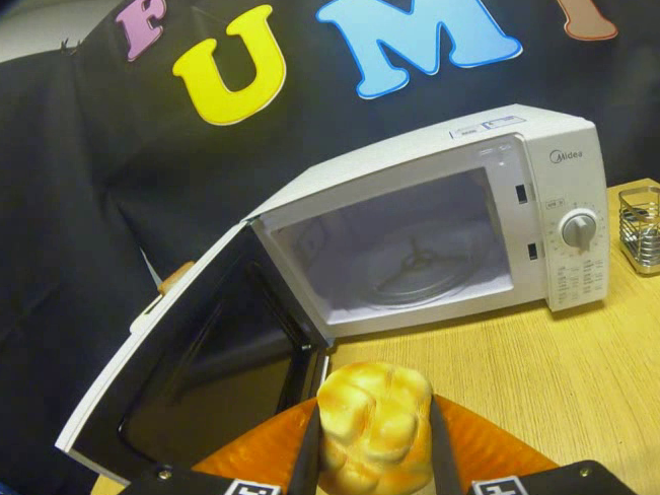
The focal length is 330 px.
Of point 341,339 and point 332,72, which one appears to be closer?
point 341,339

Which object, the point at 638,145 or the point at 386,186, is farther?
the point at 638,145

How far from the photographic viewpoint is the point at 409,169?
1.006 ft

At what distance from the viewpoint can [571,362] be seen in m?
0.251

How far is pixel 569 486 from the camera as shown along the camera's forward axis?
0.042 meters

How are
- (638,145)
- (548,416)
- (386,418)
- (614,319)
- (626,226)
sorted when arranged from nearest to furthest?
(386,418)
(548,416)
(614,319)
(626,226)
(638,145)

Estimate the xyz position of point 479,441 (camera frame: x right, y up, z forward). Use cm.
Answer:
(4.7, -7.3, 8.3)

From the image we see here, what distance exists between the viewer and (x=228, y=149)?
0.767m

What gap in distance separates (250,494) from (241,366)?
0.225m

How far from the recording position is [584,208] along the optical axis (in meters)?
0.247

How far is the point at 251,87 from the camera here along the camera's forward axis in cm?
67.9

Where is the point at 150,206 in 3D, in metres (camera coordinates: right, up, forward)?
(-0.544, 0.149, 0.894)

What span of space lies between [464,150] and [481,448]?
0.929 ft

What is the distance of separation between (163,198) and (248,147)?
327mm

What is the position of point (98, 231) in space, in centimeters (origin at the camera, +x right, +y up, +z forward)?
(-71.6, 7.1, 84.1)

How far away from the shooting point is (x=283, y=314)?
375 millimetres

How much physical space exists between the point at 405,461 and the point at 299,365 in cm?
27.7

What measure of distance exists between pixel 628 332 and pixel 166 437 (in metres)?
0.433

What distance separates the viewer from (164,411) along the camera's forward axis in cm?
16.7

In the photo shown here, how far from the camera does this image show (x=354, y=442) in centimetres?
10.3

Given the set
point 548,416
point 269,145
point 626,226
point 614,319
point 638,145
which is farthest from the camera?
point 269,145

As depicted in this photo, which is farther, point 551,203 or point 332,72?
point 332,72

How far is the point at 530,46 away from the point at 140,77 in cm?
99.0
